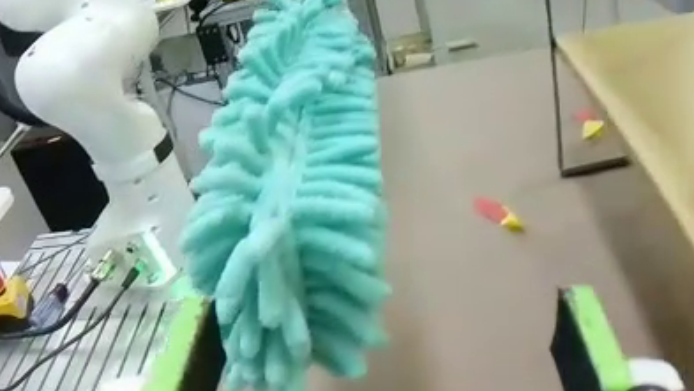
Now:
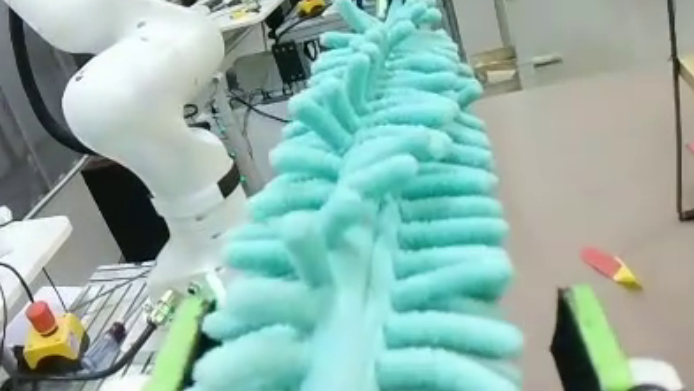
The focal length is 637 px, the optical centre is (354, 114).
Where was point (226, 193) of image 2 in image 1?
[161, 158]
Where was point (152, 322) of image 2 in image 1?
[95, 279]
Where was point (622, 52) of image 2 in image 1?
[536, 37]
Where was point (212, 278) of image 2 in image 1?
[149, 237]
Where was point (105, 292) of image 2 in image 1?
[46, 258]
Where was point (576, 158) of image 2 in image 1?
[473, 126]
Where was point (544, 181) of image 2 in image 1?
[444, 145]
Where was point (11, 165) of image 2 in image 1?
out of view
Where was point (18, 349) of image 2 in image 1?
out of view
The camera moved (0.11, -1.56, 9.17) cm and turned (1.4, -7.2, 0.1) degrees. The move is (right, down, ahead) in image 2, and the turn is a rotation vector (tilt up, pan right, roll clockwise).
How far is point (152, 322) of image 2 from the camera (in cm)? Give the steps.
In image 1: (95, 279)
Lens distortion: too large to triangulate
Estimated depth ≈ 75.6 cm
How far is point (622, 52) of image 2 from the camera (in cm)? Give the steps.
In image 1: (536, 37)
Lens distortion: too large to triangulate
Estimated depth ≈ 299.2 cm
